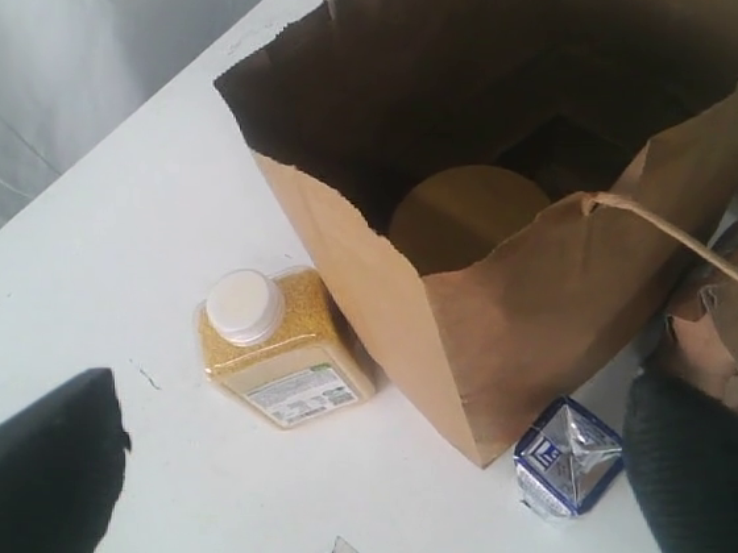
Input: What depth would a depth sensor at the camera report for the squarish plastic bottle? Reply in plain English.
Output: Depth: 0.378 meters.
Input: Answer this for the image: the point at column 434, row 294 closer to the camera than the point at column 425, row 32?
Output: Yes.
